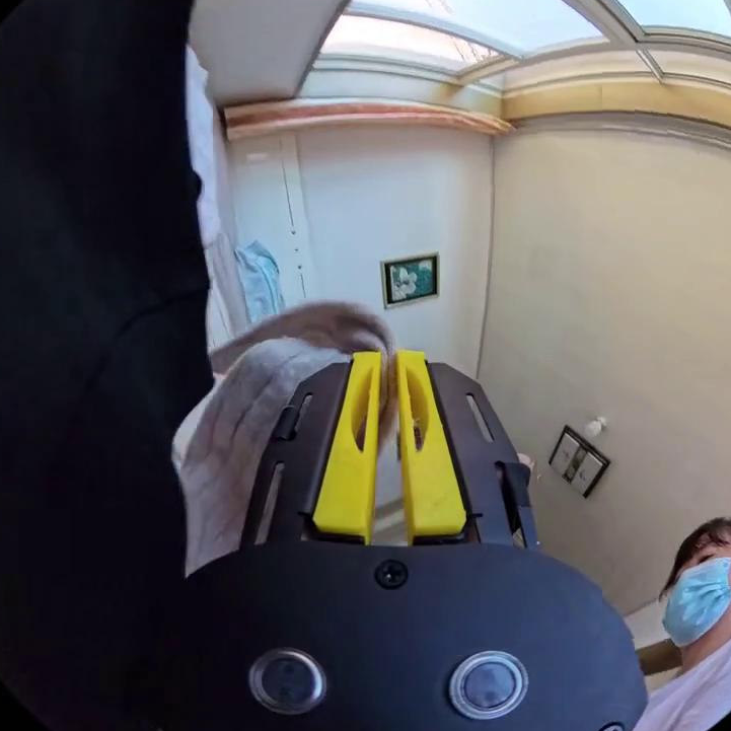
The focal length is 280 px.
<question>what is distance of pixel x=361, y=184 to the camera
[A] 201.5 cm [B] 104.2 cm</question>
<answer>A</answer>
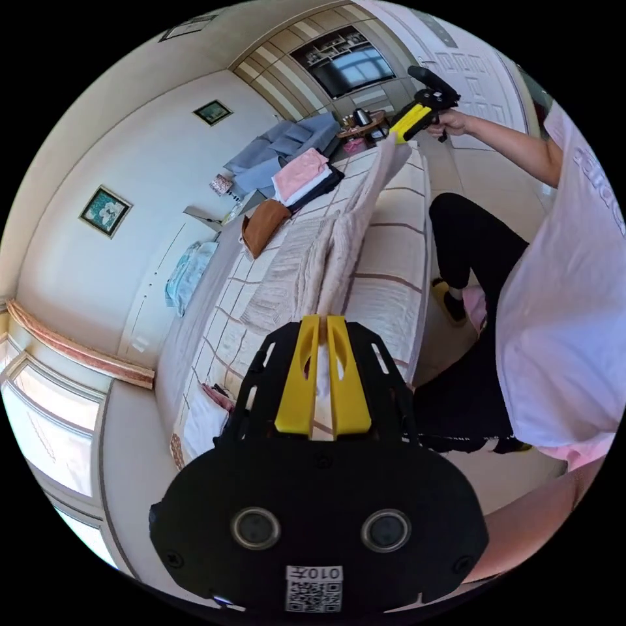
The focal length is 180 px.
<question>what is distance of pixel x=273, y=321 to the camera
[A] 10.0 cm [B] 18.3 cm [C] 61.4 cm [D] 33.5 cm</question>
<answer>C</answer>
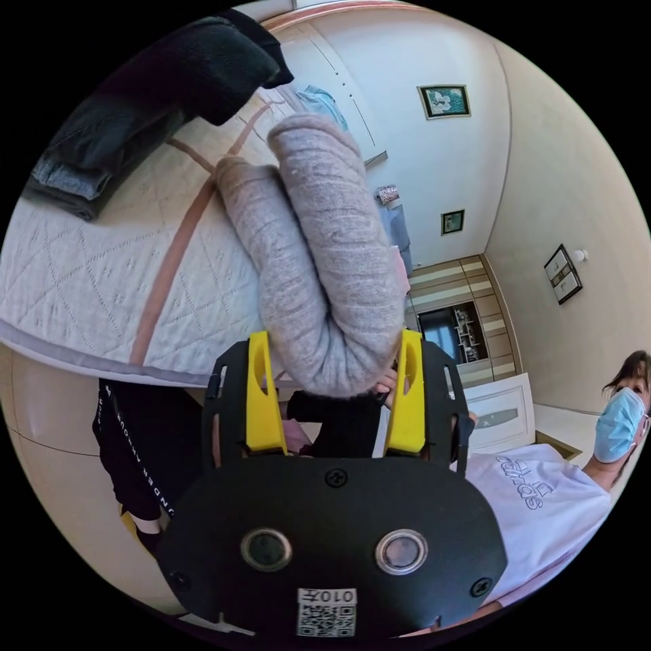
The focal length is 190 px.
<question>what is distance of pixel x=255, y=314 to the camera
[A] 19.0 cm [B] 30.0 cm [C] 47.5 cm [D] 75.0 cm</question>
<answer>A</answer>
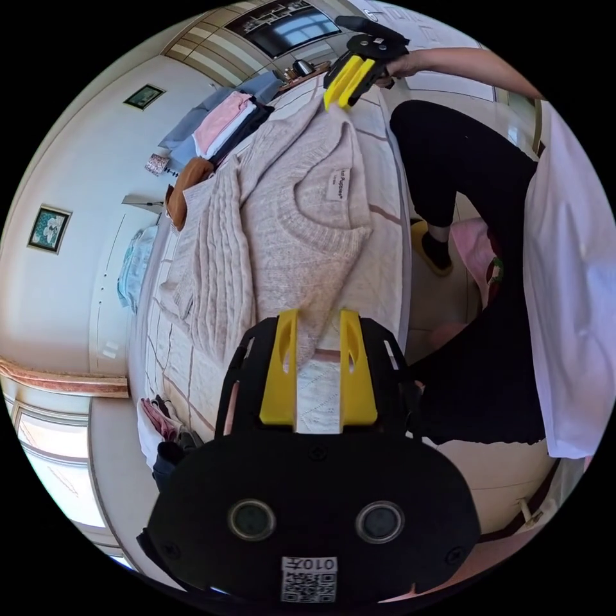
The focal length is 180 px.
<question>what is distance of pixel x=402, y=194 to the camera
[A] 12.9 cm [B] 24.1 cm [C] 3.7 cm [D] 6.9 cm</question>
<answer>B</answer>
